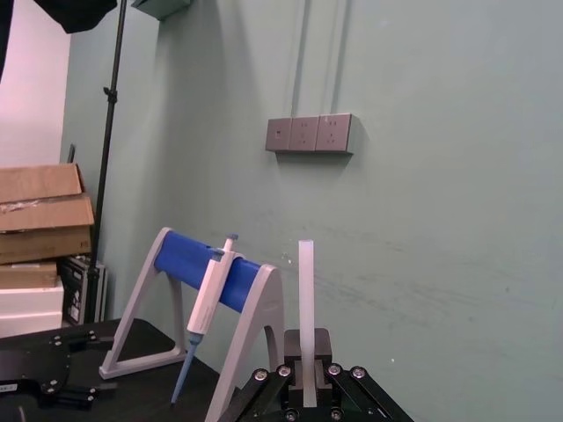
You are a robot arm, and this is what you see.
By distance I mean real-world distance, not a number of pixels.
### I'm wondering how far the spot at x=140, y=294 is from the spot at x=467, y=384.
My estimate is 61.4 cm.

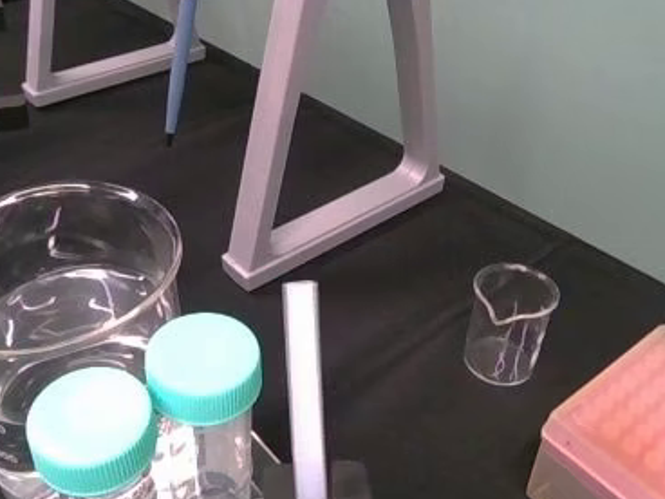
### I'm wondering how far the spot at x=38, y=436 is from the spot at x=543, y=465.
My estimate is 20.1 cm.

